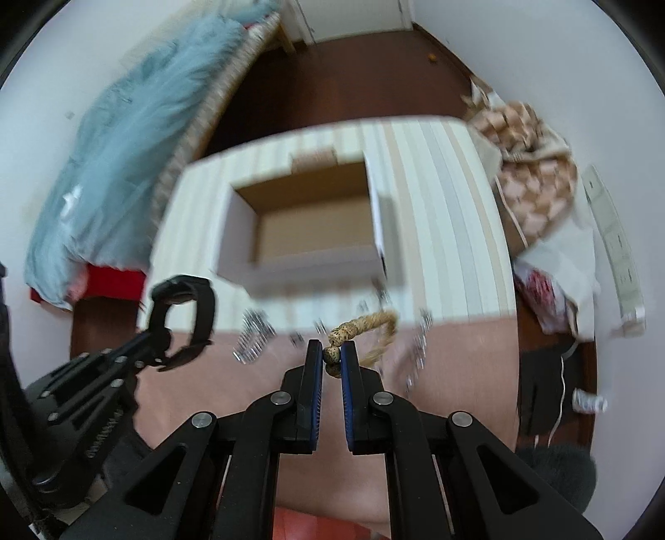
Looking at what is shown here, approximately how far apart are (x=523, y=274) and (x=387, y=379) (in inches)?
20.82

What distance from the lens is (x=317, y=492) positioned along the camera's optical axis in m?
0.225

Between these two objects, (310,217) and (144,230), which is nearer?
(310,217)

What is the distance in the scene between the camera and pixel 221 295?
1.105ft

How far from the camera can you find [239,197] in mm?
312

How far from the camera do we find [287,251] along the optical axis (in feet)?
1.066

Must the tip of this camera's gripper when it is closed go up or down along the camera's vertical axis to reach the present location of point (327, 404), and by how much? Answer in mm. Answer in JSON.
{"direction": "down", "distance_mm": 97}

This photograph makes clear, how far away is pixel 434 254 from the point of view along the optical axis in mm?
276

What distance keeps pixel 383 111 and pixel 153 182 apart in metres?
1.006

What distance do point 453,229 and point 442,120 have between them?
0.214m

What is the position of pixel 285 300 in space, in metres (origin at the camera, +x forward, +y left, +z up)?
(0.308, 0.055, -0.022)

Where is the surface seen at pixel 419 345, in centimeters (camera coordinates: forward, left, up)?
(25.2, -9.3, -6.6)

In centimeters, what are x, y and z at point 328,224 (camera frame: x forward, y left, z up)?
(32.1, 0.3, 7.4)

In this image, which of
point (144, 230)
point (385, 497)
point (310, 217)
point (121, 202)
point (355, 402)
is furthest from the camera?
point (144, 230)

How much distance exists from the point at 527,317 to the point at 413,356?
0.581m

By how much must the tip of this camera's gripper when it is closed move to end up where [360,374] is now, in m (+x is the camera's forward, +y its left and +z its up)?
(-0.034, -0.010, 0.001)

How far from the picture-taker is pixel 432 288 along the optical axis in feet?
0.873

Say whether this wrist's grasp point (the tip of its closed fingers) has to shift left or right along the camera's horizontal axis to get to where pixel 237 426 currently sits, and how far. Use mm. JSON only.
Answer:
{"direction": "left", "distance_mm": 30}

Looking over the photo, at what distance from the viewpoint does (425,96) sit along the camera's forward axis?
948mm

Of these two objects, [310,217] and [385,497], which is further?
[310,217]

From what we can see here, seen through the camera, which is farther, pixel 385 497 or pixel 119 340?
pixel 119 340

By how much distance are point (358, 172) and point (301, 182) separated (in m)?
0.072

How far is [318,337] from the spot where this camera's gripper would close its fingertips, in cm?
15.7

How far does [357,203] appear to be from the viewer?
1.042ft

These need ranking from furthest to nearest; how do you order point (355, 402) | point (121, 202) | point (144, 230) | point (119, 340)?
point (119, 340) → point (144, 230) → point (121, 202) → point (355, 402)

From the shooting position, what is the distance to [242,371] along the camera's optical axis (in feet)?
0.970

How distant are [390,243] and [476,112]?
70.2 cm
